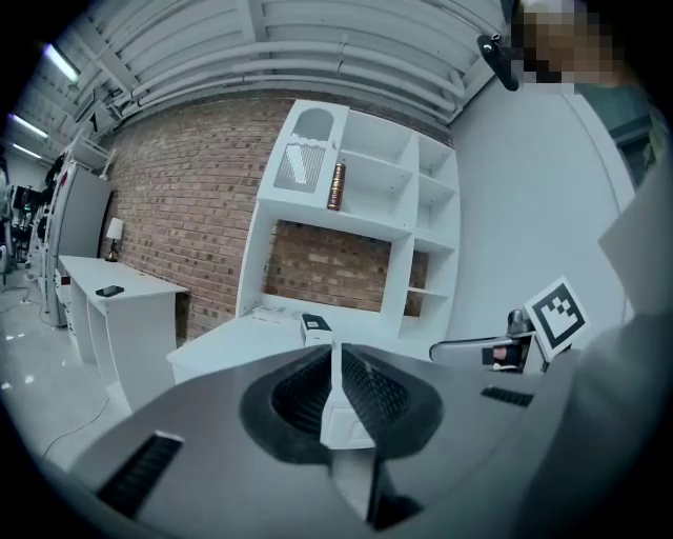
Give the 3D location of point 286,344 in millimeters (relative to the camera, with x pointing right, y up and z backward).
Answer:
(-168, -254, -484)

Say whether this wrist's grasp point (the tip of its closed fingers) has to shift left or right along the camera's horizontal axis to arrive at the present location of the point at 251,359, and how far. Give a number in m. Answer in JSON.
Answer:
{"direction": "left", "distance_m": 0.233}

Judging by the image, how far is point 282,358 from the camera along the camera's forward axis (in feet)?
0.278

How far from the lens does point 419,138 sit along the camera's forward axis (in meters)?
0.729

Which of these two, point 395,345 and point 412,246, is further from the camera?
point 412,246

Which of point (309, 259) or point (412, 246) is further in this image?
point (309, 259)

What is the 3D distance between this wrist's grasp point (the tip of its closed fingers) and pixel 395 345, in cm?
61.5

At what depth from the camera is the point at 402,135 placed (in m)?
0.750

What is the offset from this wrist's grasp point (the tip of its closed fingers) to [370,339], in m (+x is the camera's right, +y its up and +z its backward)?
(0.137, -0.256, -0.535)

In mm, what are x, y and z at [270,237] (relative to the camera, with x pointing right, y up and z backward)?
(-401, 186, -910)

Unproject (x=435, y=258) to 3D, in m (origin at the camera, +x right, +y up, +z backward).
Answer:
(0.591, 0.058, -0.863)

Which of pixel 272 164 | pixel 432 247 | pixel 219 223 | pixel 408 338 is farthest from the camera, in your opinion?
pixel 219 223

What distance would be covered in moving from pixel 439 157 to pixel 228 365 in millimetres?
1441

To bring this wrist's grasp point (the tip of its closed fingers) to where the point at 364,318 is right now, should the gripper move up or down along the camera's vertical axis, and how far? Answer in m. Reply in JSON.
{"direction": "down", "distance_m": 0.235}

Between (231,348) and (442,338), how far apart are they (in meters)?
0.909

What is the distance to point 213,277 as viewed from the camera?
0.865m

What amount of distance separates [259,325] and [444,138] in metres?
2.065

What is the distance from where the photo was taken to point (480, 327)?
761 millimetres

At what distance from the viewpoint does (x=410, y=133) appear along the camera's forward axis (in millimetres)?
718

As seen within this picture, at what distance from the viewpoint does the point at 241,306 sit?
0.612 meters

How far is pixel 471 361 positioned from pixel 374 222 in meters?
0.623

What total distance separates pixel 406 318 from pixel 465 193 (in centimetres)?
110.2

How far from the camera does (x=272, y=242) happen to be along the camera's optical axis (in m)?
0.911

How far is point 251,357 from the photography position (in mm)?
367

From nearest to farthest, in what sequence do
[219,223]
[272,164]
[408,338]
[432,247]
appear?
[272,164]
[408,338]
[432,247]
[219,223]

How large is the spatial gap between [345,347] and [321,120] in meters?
0.974

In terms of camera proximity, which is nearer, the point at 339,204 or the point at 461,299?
the point at 339,204
